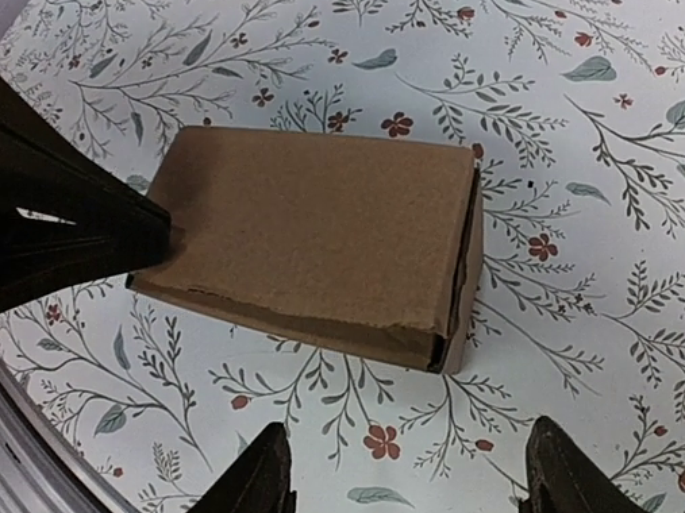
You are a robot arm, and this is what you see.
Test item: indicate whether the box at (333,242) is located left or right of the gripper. left
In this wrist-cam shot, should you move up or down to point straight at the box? up
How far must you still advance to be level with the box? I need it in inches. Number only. 1.6
